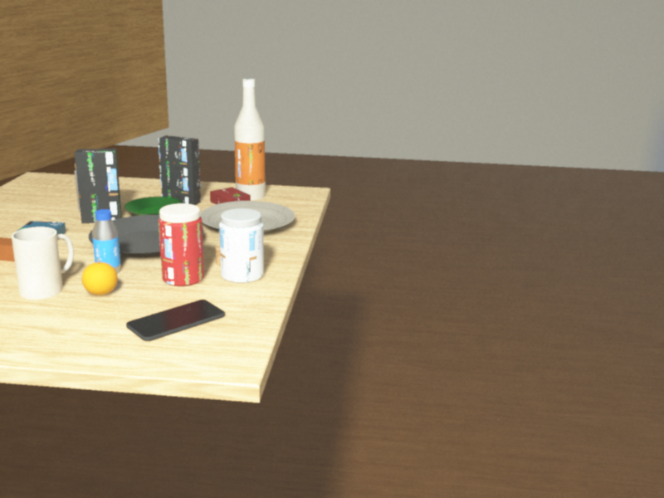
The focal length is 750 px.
In this photo, of the jar at pixel 181,245 and the plate at pixel 150,205, the one closer to the camera is the jar.
Of the mug at pixel 40,261 and pixel 64,251, the one with the larger depth is pixel 64,251.
Pixel 397,496 has a depth from the camera of 2.23 m.
From the lens, pixel 278,190 is about 2.02 m away.
With pixel 7,382 set to zero depth, pixel 158,201 sits at 0.72 m.
Measured from the camera, pixel 201,487 is 2.25 m away.
